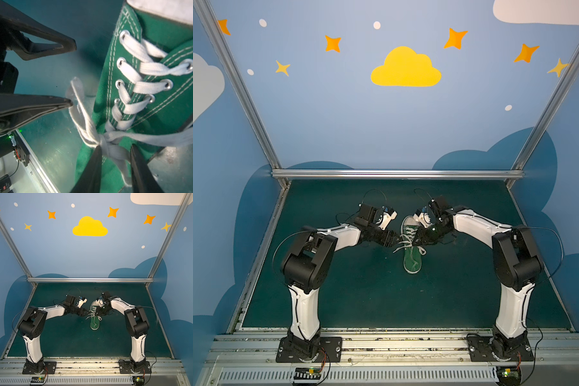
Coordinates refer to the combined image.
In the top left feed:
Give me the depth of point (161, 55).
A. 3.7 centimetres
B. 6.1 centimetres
B
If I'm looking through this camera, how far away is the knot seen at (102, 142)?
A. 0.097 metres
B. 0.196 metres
A
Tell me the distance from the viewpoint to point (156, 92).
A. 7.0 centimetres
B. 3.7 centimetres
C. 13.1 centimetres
A
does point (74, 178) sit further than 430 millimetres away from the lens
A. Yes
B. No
B
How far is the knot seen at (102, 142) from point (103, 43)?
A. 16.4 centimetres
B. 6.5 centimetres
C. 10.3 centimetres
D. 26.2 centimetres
C
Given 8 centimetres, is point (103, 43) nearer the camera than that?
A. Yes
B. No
B
